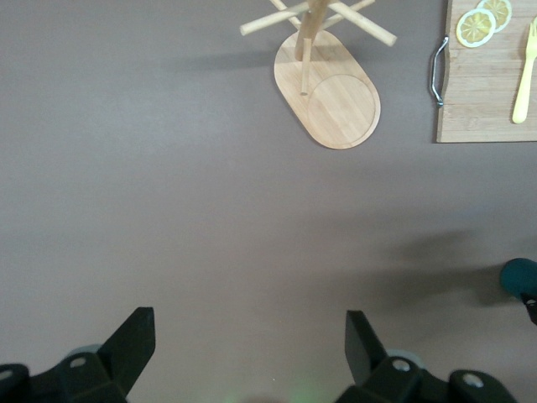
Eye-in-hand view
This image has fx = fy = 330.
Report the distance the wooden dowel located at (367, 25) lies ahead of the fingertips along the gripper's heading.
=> around 15.9 centimetres
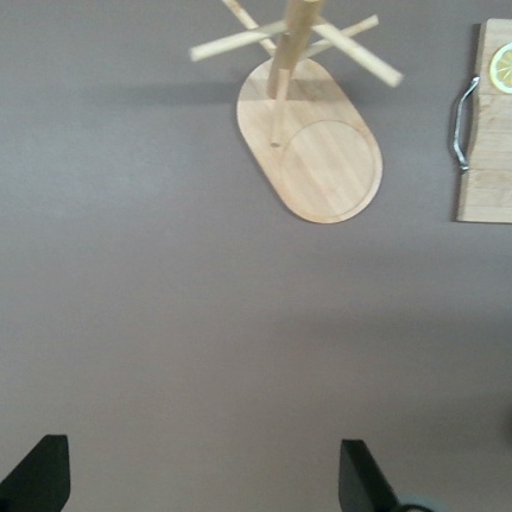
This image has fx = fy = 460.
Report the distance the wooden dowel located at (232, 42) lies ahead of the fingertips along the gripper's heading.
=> around 18.9 centimetres
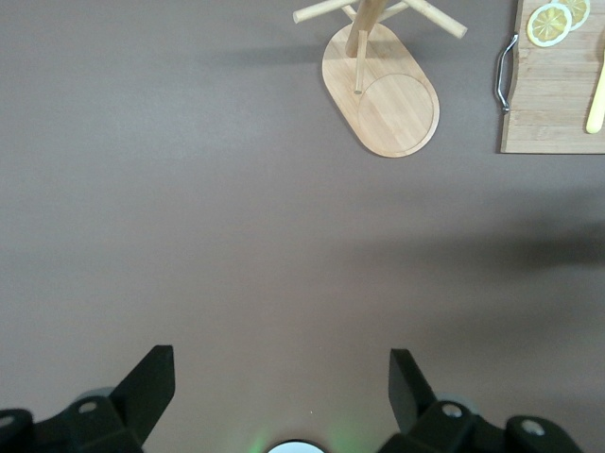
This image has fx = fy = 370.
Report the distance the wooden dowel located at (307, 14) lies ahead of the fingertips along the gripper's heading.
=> around 18.2 centimetres
